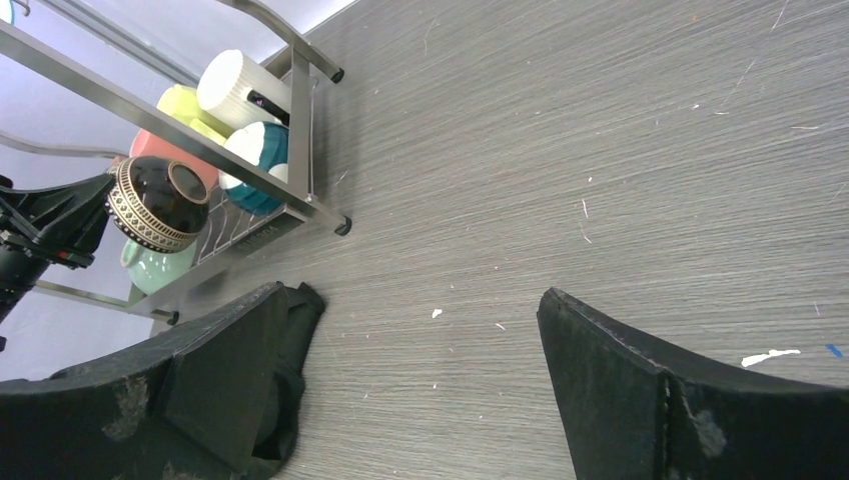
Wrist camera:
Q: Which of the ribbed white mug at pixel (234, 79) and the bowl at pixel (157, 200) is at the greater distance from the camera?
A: Looks like the ribbed white mug.
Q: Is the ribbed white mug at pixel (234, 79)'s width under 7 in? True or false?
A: true
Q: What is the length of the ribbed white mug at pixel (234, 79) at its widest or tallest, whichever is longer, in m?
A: 0.115 m or so.
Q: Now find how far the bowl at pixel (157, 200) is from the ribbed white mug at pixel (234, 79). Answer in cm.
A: Close to 17.2 cm.
